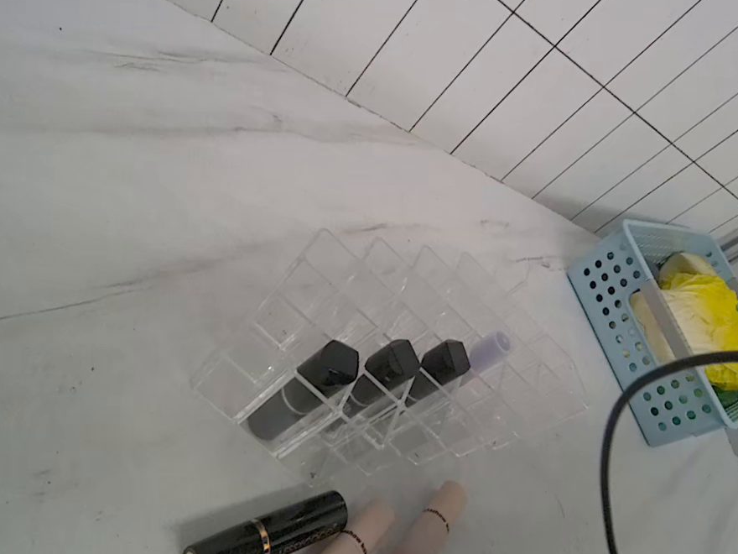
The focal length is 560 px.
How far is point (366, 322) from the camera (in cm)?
38.6
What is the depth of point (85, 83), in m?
0.33
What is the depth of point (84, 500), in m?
0.23
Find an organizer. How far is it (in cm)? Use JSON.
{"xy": [371, 298], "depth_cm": 40.3}
